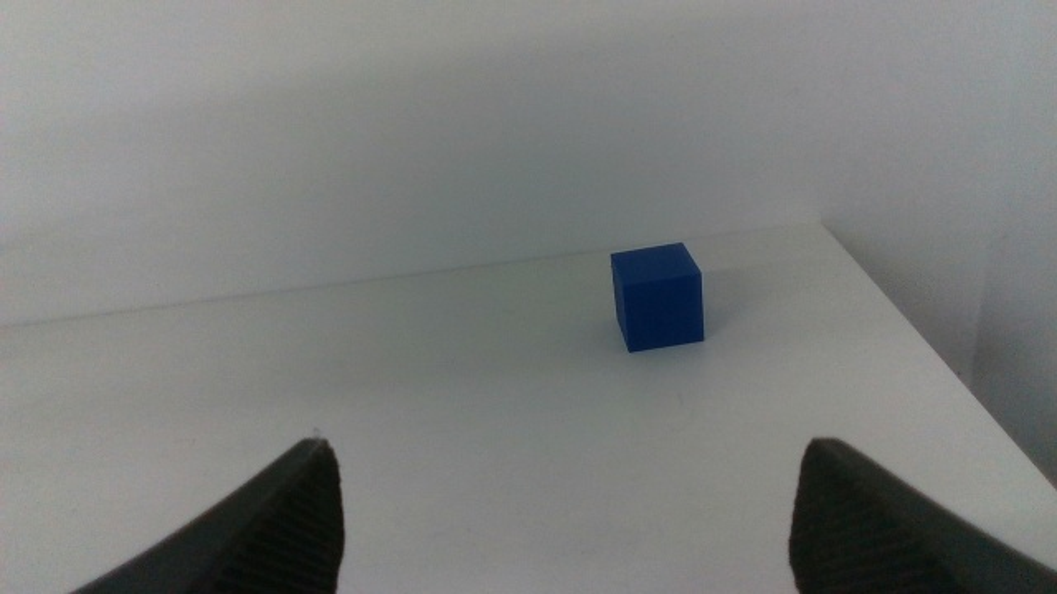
(1) How wide should I open the fingers to get around the blue cube located at (659, 297) (inches)?
Solution: 2.2 inches.
